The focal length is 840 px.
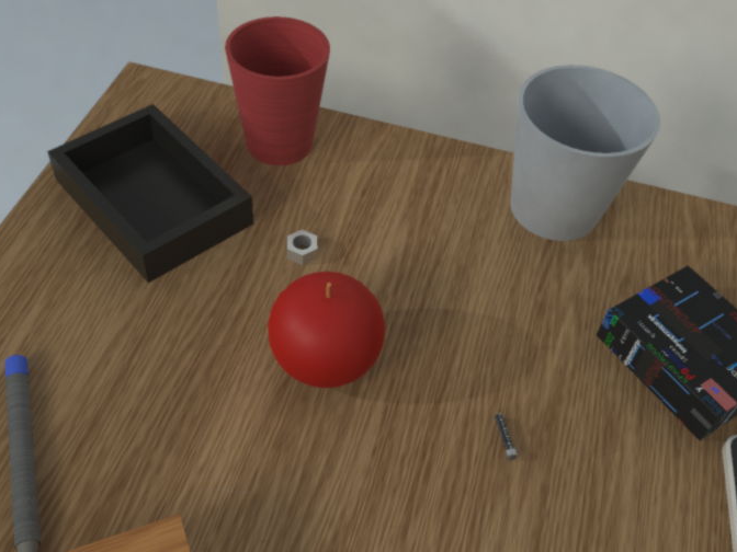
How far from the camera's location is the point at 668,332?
491mm

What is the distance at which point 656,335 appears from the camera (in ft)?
1.603

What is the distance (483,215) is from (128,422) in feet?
0.895

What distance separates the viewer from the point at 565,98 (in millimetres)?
561

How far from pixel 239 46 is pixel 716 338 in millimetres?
355

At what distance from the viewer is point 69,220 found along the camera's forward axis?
0.550 metres

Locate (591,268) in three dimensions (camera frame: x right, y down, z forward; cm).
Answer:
(14.8, -0.5, 55.5)

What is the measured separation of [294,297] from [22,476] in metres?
0.166

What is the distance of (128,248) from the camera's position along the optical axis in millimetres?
516

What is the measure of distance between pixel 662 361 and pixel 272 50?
12.99 inches

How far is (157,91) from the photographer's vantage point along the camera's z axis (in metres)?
0.640

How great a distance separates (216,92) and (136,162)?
0.097 meters

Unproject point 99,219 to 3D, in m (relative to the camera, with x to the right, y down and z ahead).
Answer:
(-0.174, -0.037, 0.537)

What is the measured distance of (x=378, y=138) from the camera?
2.044 ft

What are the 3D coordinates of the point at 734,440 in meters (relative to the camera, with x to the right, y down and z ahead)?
(0.204, 0.092, 0.470)

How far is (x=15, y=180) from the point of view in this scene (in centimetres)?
139.9

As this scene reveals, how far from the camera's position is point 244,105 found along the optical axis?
1.833 ft

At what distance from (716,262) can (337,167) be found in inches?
10.57
